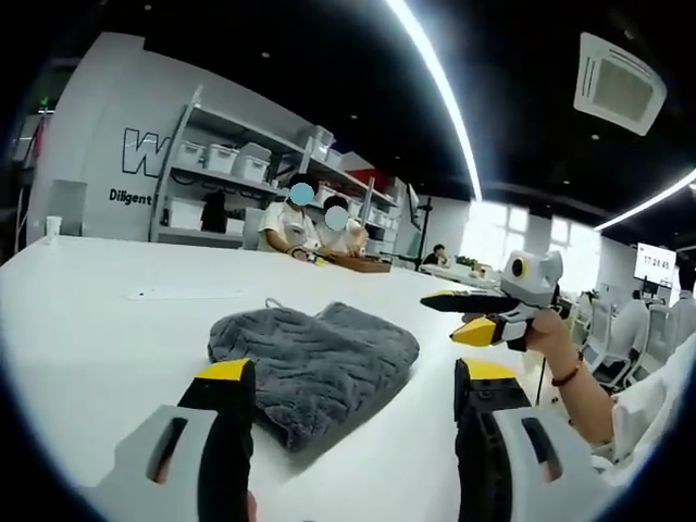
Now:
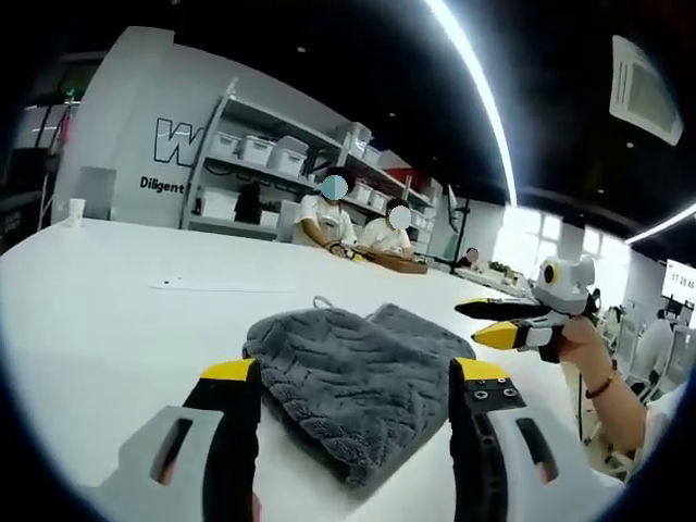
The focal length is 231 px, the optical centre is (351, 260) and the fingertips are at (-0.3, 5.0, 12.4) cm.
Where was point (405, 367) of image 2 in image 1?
[339, 354]
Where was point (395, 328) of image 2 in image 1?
[340, 324]
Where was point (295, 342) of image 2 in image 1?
[247, 336]
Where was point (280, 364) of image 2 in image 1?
[235, 354]
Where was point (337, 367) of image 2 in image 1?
[282, 355]
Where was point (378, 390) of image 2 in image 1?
[313, 372]
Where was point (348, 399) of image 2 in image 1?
[289, 379]
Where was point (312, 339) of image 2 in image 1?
[262, 333]
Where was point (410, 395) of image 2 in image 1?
[340, 376]
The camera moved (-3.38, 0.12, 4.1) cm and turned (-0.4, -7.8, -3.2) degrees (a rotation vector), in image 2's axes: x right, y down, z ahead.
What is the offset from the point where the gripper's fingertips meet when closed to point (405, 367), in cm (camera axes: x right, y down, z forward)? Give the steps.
Match in image 1: (339, 354)
Lens distortion: too large to triangulate
Estimated depth ≈ 18.3 cm
Right of the camera ≈ 4.7 cm
Down from the camera ≈ 9.3 cm
Offset = (right, down, depth) - fingertips = (4.7, 9.3, 18.3) - (-0.3, 5.0, 12.4) = (5.0, 4.3, 5.9) cm
Between the fingers? no
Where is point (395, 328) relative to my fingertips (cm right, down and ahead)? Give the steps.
Match in image 1: (340, 324)
Lens distortion: too large to triangulate
Estimated depth ≈ 28.5 cm
Right of the camera ≈ 5.6 cm
Down from the camera ≈ 8.8 cm
Offset = (right, down, depth) - fingertips = (5.6, 8.8, 28.5) - (-0.3, 5.0, 12.4) = (5.9, 3.8, 16.1) cm
Between the fingers? no
